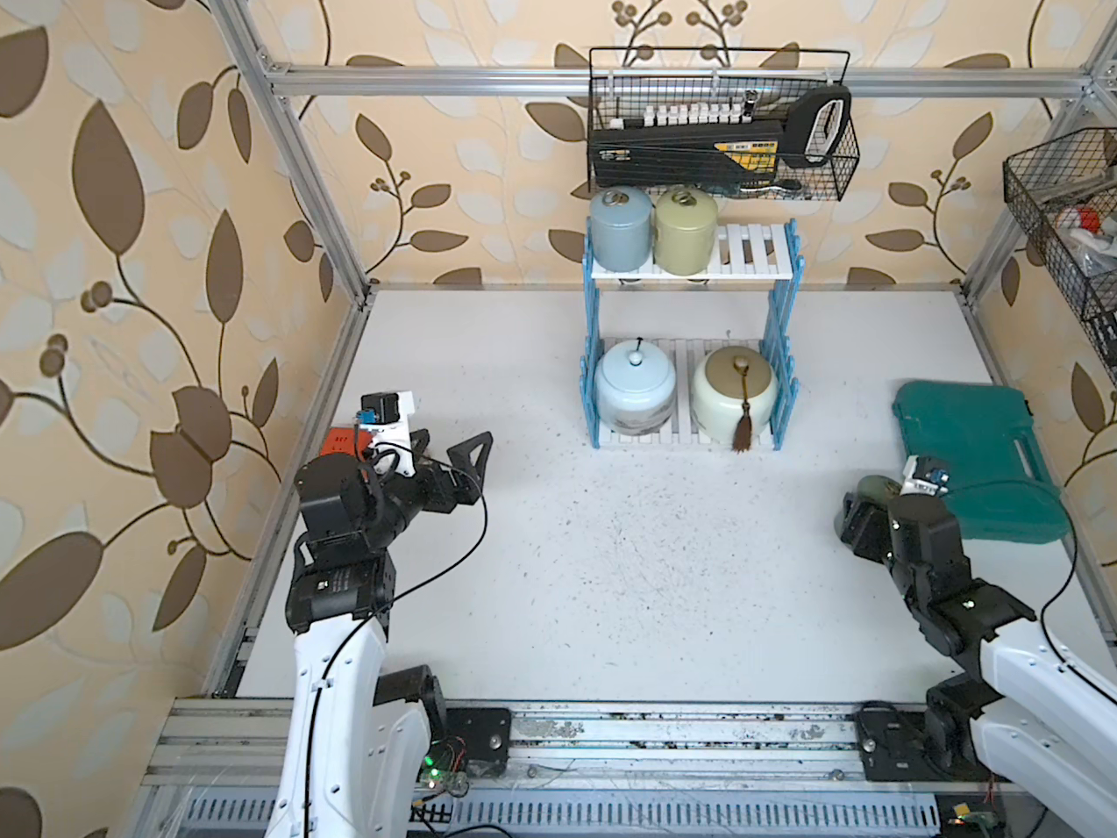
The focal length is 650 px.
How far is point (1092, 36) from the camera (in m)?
0.89
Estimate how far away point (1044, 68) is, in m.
0.93
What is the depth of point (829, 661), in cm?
83.7
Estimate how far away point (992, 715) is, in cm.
63.2
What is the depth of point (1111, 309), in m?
0.74
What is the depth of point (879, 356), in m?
1.24
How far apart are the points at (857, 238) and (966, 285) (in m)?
0.26
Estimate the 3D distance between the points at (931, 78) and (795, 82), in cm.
19.5
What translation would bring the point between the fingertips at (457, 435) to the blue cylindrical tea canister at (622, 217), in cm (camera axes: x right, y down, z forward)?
20.2, -27.2, 2.1
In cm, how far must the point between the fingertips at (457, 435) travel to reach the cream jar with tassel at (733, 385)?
39.4
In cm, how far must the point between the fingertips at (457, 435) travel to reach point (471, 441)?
7.1
